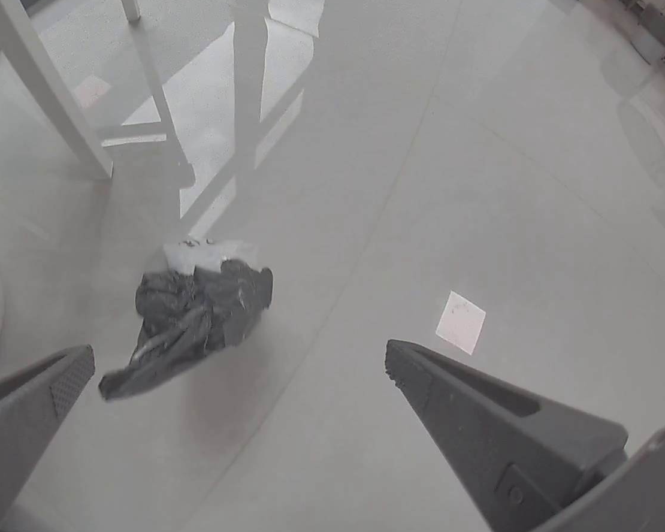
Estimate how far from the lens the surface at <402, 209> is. approximately 42.7 cm
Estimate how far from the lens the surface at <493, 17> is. approximately 65.7 cm
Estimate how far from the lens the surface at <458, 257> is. approximately 43.2 cm
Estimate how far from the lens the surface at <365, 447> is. approximately 34.6 cm
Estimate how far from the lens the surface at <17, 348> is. approximately 24.8 cm
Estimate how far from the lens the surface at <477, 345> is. approximately 40.9 cm
